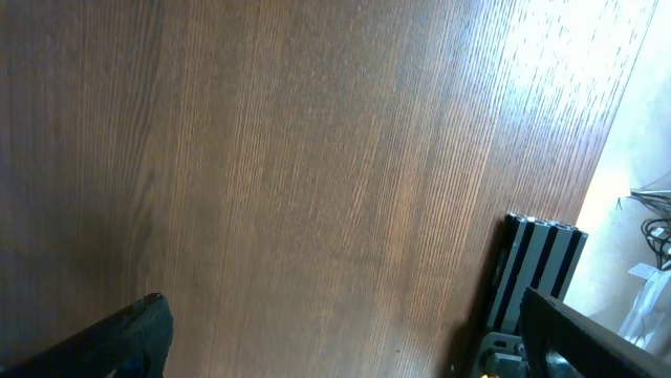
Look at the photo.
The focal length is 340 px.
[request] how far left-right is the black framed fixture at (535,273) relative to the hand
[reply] 7.0 inches to the right
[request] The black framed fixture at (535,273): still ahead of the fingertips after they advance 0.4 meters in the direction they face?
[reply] nope
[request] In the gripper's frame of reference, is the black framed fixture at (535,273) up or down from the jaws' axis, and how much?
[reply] 4.7 inches down
